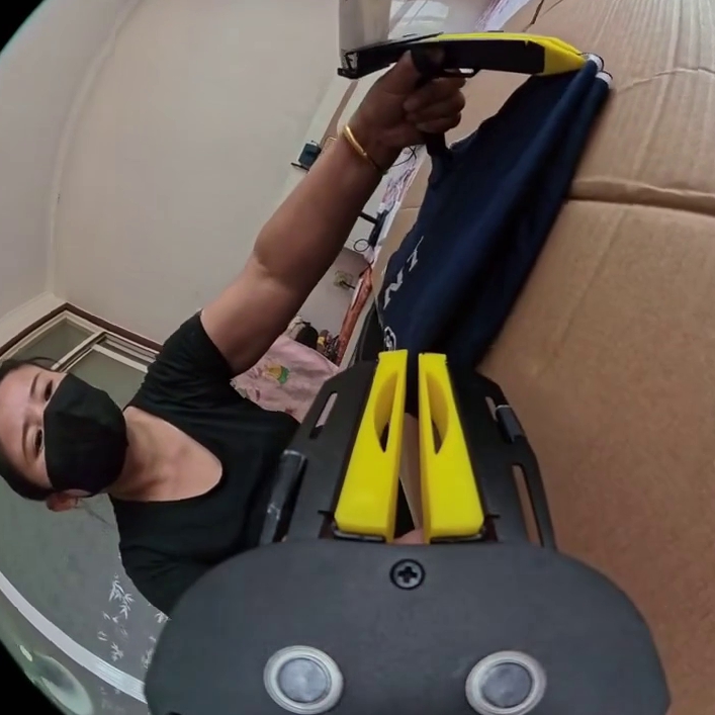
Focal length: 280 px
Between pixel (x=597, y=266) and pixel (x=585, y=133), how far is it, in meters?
about 0.122 m
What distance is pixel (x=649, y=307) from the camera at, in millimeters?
about 88 mm
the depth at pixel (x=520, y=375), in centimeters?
about 17.4 cm
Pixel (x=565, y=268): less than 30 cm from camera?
yes
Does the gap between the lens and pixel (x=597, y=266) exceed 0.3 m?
no
